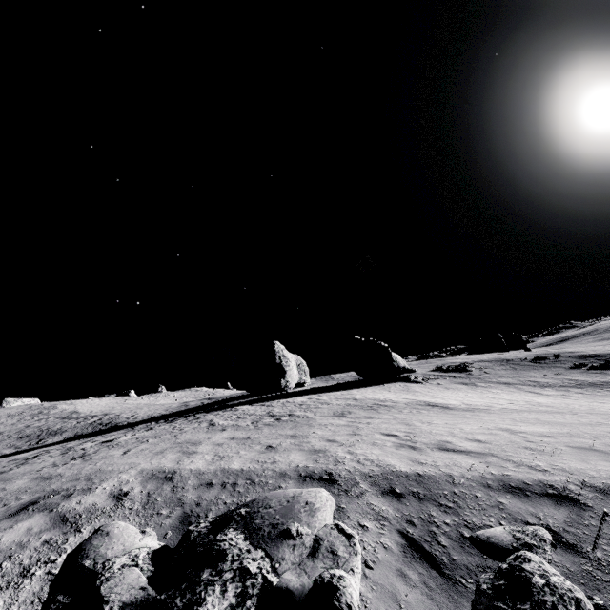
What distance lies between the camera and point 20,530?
18.6 feet

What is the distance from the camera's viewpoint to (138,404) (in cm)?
6444

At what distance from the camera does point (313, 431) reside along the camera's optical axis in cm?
1178

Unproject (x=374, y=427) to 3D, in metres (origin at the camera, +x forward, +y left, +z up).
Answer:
(11.54, -2.61, -4.63)

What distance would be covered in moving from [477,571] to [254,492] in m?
4.18

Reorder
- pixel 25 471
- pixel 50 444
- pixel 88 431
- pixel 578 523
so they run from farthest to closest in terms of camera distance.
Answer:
pixel 88 431, pixel 50 444, pixel 25 471, pixel 578 523

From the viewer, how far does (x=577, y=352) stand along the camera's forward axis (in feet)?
147

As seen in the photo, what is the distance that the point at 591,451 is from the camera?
7.23 m

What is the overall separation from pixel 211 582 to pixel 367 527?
2.77m

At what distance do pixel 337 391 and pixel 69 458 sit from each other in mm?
23241

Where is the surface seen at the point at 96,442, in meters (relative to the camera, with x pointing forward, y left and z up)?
(16.58, 11.32, -7.49)

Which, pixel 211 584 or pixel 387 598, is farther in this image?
pixel 387 598

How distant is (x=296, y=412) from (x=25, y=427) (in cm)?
4490

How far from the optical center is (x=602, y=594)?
3756mm

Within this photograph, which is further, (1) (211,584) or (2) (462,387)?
(2) (462,387)

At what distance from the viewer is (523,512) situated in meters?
5.13

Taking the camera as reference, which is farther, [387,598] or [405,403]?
[405,403]

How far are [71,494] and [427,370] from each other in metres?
42.8

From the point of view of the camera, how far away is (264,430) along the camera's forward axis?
43.2ft

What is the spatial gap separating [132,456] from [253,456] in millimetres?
4881

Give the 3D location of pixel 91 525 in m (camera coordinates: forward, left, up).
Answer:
(5.88, 4.13, -4.26)

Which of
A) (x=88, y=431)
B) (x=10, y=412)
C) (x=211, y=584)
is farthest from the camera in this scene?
(x=10, y=412)

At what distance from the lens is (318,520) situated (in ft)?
14.1
